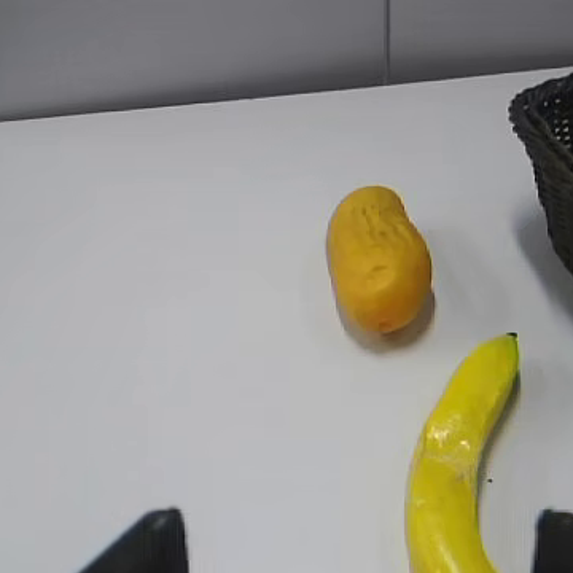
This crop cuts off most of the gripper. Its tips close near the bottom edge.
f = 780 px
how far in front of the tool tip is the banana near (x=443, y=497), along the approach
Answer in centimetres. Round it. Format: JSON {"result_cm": 22}
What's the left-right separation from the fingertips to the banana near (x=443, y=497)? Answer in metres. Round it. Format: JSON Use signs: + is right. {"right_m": 0.04}
